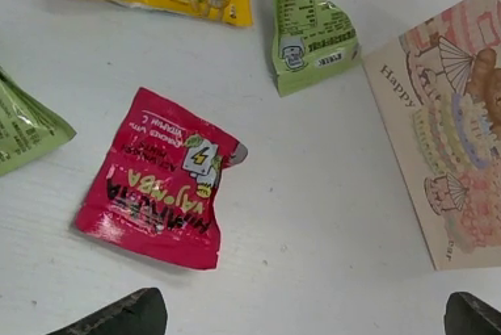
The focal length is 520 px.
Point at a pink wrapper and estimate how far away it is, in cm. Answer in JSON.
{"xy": [161, 180], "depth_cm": 33.7}
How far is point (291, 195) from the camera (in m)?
0.403
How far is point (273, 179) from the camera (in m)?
0.394
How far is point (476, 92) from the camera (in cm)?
39.3
